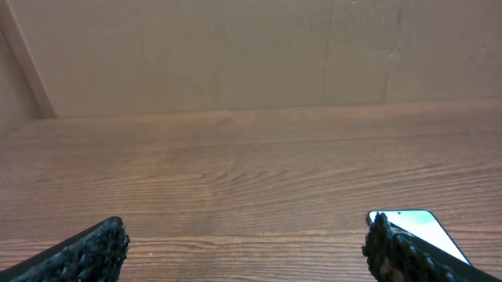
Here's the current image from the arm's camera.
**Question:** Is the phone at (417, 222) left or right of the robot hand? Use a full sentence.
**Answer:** With the gripper as reference, the phone at (417, 222) sits to the right.

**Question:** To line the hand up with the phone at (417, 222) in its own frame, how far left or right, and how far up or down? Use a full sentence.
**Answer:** Aligning the claw with the phone at (417, 222) in the tool frame takes 19.1 cm right and 13.7 cm down.

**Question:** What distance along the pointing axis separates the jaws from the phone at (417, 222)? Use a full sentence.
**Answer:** Measured along the approach axis, the fingertips are short of the phone at (417, 222) by 14.9 cm.

